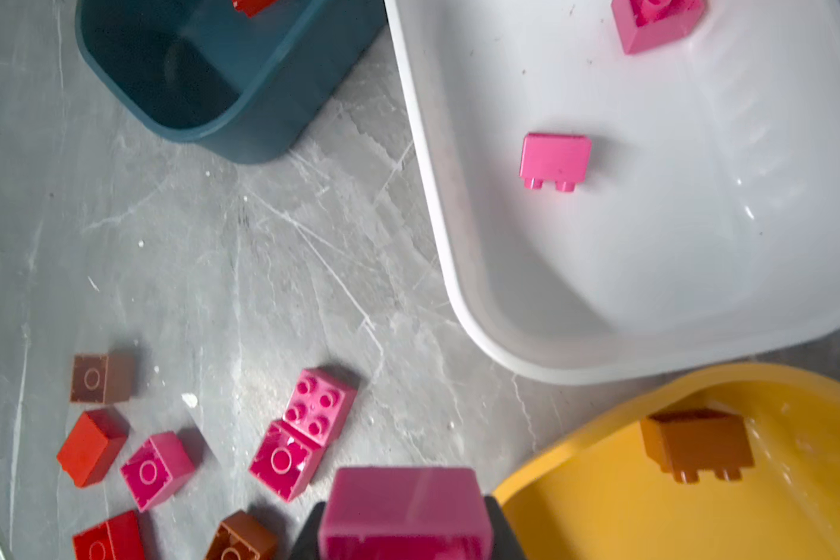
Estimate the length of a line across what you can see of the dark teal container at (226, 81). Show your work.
Real span ≈ 17.4 cm
Opposite edges: (83, 56), (358, 56)
Span in the image = 358 - 83 = 275 px
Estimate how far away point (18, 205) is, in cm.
34.9
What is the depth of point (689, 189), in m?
0.210
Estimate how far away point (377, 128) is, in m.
0.266
